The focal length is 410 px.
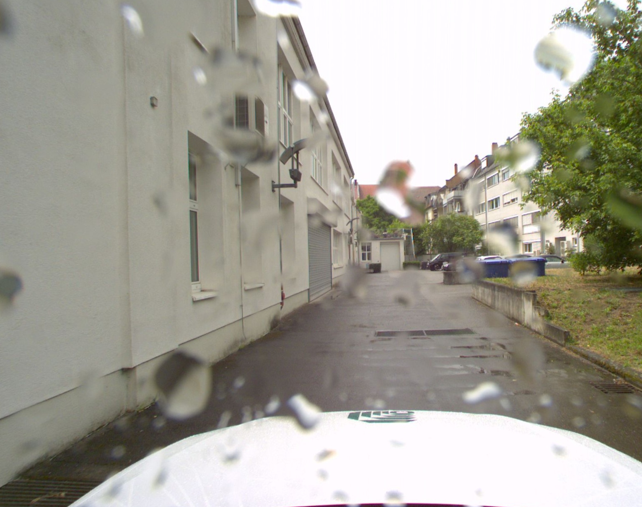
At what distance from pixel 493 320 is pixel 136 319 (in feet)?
26.2

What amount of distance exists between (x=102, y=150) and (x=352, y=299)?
12513 mm

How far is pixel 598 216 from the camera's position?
8.24 metres

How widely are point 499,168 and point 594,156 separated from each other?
2.28 meters

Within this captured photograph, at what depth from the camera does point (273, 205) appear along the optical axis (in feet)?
33.0

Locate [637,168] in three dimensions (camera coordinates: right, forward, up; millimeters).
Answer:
(6727, 7829, 1792)

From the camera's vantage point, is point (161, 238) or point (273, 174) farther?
point (273, 174)

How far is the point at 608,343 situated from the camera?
5.83 metres

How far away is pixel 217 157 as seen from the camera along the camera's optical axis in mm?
6983

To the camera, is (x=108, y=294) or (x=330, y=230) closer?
(x=108, y=294)

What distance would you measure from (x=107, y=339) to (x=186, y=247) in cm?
181

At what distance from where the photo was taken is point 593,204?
334 inches

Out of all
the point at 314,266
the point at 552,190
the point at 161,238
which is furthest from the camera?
the point at 314,266

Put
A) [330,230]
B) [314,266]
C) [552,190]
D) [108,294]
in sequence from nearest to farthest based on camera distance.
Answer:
[108,294] → [552,190] → [314,266] → [330,230]

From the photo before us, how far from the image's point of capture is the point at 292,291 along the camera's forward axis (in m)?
12.2

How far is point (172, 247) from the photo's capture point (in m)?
5.10

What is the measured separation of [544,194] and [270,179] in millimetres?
6640

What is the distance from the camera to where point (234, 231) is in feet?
24.2

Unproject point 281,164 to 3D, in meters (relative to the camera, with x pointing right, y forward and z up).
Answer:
(-0.87, 9.86, 2.09)

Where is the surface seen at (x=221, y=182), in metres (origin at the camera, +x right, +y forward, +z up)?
(-1.59, 6.98, 1.16)

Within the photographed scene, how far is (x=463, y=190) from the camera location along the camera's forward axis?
62.1m

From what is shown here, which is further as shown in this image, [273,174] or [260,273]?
[273,174]

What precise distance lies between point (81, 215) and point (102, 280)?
620 millimetres
